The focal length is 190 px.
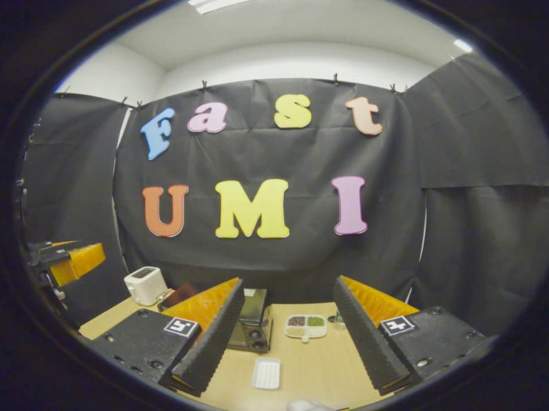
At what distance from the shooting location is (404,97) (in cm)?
71.7

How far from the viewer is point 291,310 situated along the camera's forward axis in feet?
2.23

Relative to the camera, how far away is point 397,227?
29.38 inches

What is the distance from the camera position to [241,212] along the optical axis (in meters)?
0.83

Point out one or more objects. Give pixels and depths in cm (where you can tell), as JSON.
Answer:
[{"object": "small white tray", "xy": [267, 374]}, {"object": "white toaster", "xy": [145, 285], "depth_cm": 61.2}]

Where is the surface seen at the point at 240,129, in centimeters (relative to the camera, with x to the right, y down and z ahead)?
(-17.4, -42.7, 83.3)

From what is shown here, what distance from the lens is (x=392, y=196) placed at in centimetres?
75.6

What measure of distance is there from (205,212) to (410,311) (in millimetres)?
876

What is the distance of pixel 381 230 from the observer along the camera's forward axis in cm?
75.9

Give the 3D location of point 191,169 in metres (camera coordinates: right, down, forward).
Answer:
(-0.423, -0.209, 0.847)

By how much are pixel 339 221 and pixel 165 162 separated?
3.164 ft

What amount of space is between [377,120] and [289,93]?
497 millimetres

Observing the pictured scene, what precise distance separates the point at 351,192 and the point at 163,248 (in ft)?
3.29

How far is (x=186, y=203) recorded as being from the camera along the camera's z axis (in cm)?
84.4

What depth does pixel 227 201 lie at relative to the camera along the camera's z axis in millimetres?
838
